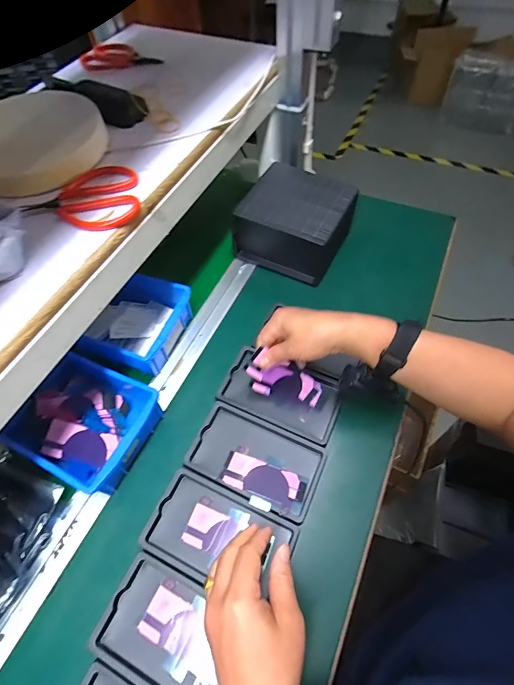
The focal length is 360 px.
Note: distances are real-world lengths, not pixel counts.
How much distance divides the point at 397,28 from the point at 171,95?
223.3cm

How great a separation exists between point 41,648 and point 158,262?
591 mm

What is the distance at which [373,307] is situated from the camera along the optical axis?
56.9cm

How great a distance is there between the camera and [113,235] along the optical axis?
0.352 m

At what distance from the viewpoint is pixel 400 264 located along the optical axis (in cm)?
59.2

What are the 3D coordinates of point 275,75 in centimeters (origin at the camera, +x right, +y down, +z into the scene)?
(2.7, -39.2, 52.7)

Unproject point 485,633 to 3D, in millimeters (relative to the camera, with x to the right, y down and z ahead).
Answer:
(144, 184, 227)

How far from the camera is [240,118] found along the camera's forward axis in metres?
0.491

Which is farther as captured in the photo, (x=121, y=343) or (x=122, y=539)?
(x=121, y=343)

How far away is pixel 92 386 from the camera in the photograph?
49.9 centimetres

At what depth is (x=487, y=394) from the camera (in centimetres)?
37.0

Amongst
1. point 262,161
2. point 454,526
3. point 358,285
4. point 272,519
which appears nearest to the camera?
point 272,519

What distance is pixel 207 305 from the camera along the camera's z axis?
1.950 feet

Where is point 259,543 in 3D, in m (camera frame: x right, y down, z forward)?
(0.002, 0.173, 0.309)

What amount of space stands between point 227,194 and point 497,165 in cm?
204.8

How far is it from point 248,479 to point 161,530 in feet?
0.373

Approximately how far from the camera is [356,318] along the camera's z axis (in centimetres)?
39.2

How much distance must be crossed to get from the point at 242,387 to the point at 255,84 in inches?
16.43

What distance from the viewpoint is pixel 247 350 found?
527 millimetres

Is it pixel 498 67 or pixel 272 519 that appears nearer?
pixel 272 519

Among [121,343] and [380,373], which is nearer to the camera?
[380,373]

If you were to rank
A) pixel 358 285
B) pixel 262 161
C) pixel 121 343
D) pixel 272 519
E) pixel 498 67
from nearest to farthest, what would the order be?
pixel 272 519 < pixel 121 343 < pixel 358 285 < pixel 262 161 < pixel 498 67

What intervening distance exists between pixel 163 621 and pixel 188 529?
86 millimetres
